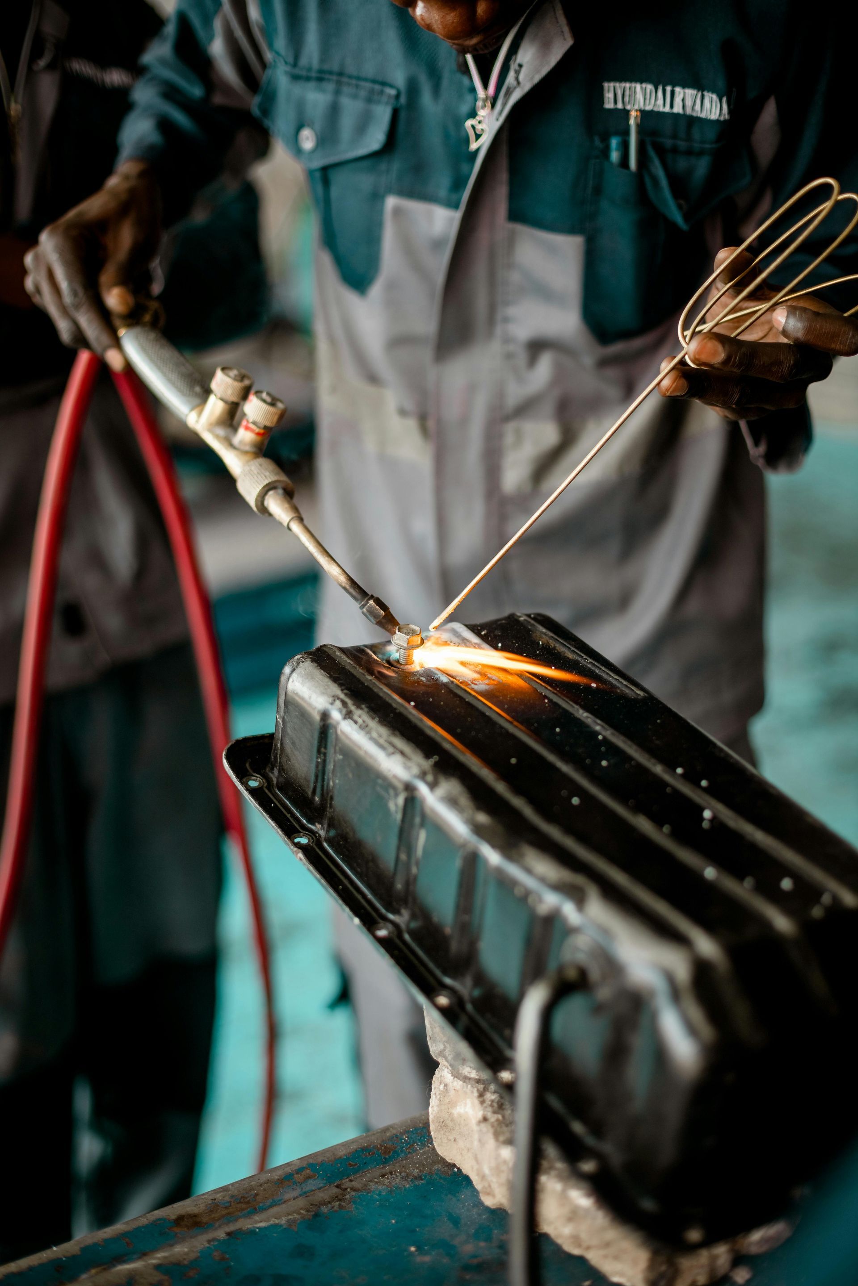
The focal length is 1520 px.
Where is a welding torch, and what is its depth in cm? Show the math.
Location: (242, 445)
Edges: (126, 322), (412, 646)
Size in pixels = √((412 - 126)² + (646 - 322)²) = 432 px
Physical size ≈ 30.0 cm
Depth = focal length · physical size / size in pixels = 1520 · 30.0 / 432 = 105.6 cm
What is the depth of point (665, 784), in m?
0.834
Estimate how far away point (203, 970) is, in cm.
148.0
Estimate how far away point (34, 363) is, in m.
1.348
